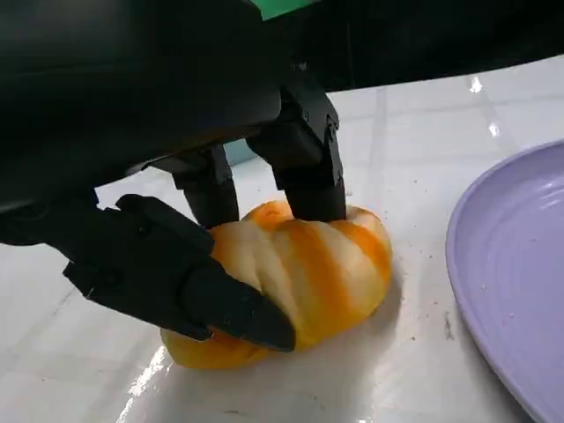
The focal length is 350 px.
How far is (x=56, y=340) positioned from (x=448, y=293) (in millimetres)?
203

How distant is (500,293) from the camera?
14.5 cm

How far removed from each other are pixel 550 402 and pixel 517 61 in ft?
1.967

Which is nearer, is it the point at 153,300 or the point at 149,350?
the point at 153,300

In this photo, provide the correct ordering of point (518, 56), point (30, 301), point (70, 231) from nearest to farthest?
point (70, 231)
point (30, 301)
point (518, 56)

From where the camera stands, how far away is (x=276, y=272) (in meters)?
0.130

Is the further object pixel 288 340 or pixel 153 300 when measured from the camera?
pixel 288 340

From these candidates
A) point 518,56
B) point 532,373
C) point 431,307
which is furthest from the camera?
point 518,56

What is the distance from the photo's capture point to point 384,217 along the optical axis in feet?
0.692

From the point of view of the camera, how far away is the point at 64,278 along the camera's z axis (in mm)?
229

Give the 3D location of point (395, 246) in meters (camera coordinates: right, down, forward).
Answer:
(0.059, 0.018, 0.190)

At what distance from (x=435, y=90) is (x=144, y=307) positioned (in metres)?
0.367

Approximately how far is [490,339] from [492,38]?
0.577 metres

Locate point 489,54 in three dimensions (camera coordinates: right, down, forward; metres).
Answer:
(0.324, -0.255, 0.549)

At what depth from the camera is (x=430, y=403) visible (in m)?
0.123

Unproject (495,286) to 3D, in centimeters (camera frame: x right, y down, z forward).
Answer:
(8.9, 3.2, 14.7)

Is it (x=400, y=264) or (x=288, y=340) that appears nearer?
(x=288, y=340)

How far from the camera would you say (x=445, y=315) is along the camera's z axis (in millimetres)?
149

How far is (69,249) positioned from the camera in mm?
73

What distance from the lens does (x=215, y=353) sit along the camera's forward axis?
0.129m

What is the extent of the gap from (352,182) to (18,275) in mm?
247

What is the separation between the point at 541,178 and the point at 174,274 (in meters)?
0.190

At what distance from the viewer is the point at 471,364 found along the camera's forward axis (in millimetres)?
131
